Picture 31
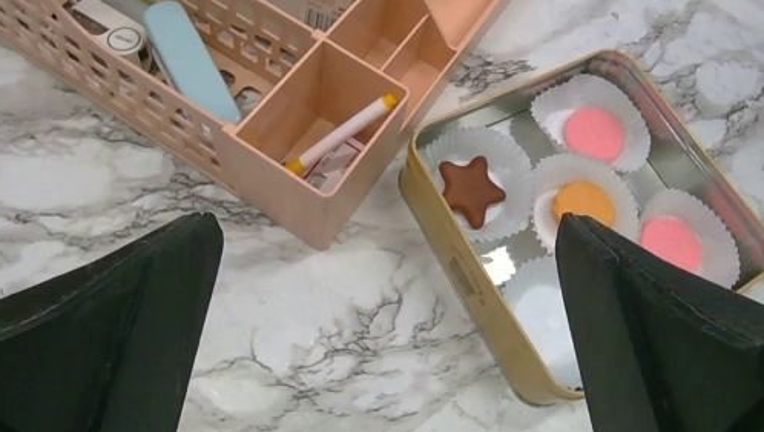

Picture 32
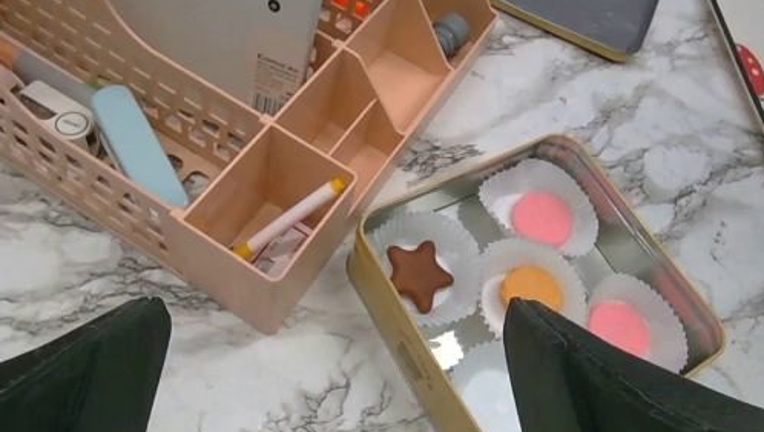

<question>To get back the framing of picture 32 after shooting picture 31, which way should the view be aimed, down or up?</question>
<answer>Up</answer>
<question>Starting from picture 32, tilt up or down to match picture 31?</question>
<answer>Down</answer>
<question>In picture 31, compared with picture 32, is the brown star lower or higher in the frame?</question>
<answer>Higher</answer>
